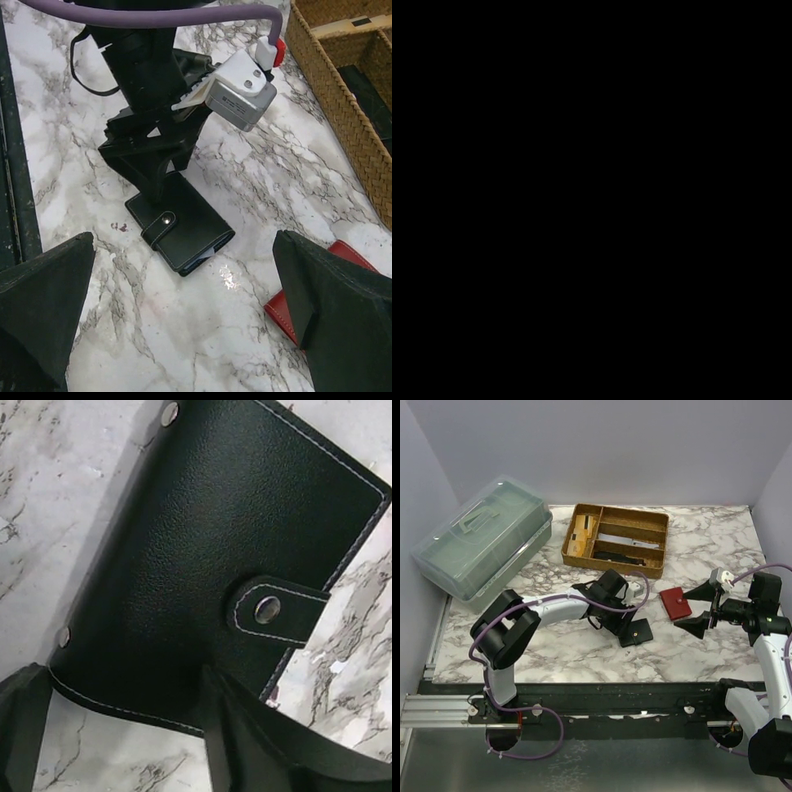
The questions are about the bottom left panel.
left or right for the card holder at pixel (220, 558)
My answer: right.
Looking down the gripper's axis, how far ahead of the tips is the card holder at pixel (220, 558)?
Roughly 0.020 m ahead of the tips.
